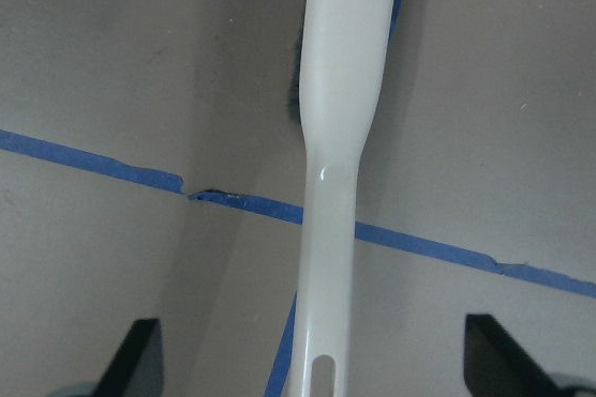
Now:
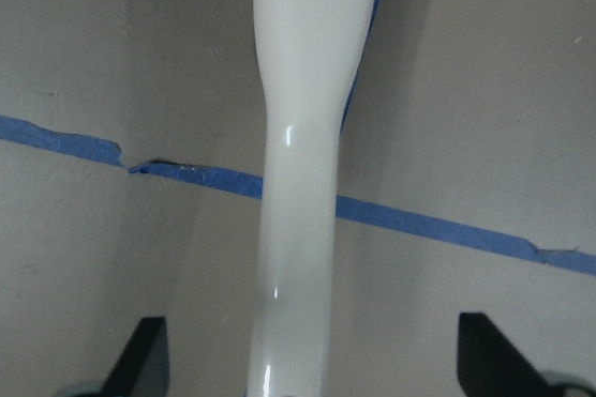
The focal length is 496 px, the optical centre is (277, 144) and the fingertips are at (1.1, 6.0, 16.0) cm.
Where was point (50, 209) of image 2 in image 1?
[124, 226]
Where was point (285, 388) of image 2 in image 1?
[321, 354]
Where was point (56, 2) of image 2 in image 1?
[142, 70]
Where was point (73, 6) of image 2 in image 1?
[154, 73]
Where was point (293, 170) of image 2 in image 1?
[324, 201]
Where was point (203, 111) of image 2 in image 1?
[247, 153]
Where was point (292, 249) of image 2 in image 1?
[322, 262]
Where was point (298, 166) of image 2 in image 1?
[328, 197]
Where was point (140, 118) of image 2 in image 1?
[200, 157]
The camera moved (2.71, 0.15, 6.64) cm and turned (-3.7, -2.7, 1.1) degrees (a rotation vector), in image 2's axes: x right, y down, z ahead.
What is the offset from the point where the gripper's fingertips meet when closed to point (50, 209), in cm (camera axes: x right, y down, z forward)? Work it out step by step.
In image 1: (124, 226)
Lens distortion: small
Corrected for the turn = (124, 226) rotated by (3.7, 2.7, -1.1) degrees = (152, 195)
Disparity in x = 152 − 50 = 102 px
Pixels from centre = 152 − 277 = -125 px
Depth = (focal length × move right − pixels from centre × move ahead) / disparity = (496 × 2.71 − (-125) × 6.64) / 102 = (1344.16 − (-830)) / 102 = 2174.16 / 102 = 21.3 cm
Right of the camera = (x − centre x) × depth / focal length = (50 − 277) × 21.3 / 496 = -9.7 cm
Down from the camera = (y − centre y) × depth / focal length = (209 − 144) × 21.3 / 496 = 2.8 cm
Offset = (right, down, depth) − fingertips = (-9.7, 2.8, 21.3) − (1.1, 6.0, 16.0) = (-10.8, -3.2, 5.3) cm
Is that point where the fingertips would close? no
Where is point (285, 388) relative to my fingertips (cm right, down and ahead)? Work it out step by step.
In image 1: (321, 354)
Lens distortion: small
Corrected for the turn = (321, 354) rotated by (3.7, 2.7, -1.1) degrees = (347, 317)
Disparity in y = 317 − 388 = -71 px
Pixels from centre = 317 − 144 = 173 px
Depth = (focal length × move down − pixels from centre × move ahead) / disparity = (496 × 0.15 − 173 × 6.64) / (-71) = (74.4 − 1148.72) / (-71) = -1074.32 / (-71) = 15.1 cm
Right of the camera = (x − centre x) × depth / focal length = (285 − 277) × 15.1 / 496 = 0.2 cm
Down from the camera = (y − centre y) × depth / focal length = (388 − 144) × 15.1 / 496 = 7.4 cm
Offset = (right, down, depth) − fingertips = (0.2, 7.4, 15.1) − (1.1, 6.0, 16.0) = (-0.9, 1.4, -0.9) cm
Is that point where the fingertips would close? maybe
